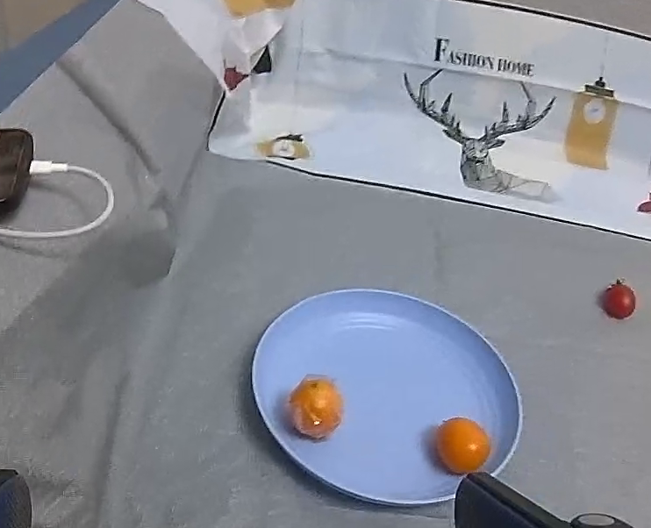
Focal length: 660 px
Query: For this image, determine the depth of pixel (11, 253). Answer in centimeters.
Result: About 31.8 cm.
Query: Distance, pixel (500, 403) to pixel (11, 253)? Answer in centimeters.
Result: About 34.4 cm.
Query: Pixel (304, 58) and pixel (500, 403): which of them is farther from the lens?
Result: Pixel (304, 58).
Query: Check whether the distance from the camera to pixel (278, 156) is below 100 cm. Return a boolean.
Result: True
